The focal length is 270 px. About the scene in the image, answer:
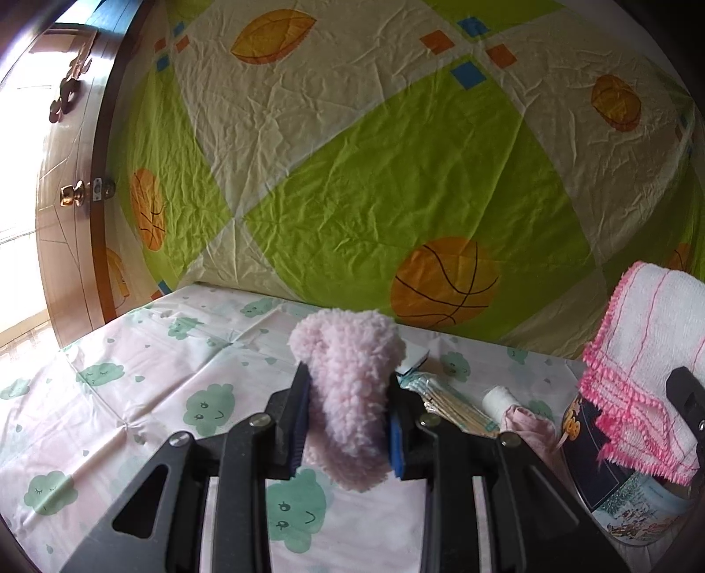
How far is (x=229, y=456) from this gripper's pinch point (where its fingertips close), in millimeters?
78

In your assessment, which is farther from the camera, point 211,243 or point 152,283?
point 152,283

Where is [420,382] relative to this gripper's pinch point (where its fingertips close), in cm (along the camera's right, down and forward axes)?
(7.1, 4.1, 10.6)

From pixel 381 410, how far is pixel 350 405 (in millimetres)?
12

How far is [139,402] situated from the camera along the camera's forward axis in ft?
0.613

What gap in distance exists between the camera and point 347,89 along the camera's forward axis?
0.270 metres

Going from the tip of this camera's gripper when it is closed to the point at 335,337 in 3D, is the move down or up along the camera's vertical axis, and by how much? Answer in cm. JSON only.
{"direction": "up", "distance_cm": 2.0}

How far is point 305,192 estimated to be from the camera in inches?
13.23

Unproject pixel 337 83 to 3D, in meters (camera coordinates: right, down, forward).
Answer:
(-0.009, -0.286, 0.269)

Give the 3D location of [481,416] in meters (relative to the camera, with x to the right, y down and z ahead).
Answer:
(0.123, 0.104, 0.205)

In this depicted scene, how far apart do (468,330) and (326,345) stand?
337mm

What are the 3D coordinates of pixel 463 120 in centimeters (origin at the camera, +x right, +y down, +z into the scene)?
(14.7, -22.2, 25.3)

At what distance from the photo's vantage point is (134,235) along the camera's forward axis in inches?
18.80

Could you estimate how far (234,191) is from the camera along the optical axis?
35.8 centimetres

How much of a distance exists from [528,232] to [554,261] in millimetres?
62

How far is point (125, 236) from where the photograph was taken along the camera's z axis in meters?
0.491

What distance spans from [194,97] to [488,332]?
0.628 metres

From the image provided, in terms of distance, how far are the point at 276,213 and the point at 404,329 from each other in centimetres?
24.9

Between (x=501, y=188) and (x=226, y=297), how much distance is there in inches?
17.72

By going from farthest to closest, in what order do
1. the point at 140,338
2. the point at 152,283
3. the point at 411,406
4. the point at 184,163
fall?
the point at 152,283 → the point at 184,163 → the point at 140,338 → the point at 411,406

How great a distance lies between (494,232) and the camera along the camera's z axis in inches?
11.65

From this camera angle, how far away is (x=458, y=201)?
29.4 centimetres

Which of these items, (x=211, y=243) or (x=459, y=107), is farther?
(x=211, y=243)

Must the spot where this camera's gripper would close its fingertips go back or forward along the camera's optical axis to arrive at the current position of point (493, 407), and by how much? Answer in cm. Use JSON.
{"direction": "forward", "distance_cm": 9.0}

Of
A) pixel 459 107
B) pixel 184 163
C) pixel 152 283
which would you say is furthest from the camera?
pixel 152 283

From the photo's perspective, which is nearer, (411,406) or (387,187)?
(411,406)

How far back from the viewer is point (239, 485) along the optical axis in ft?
0.163
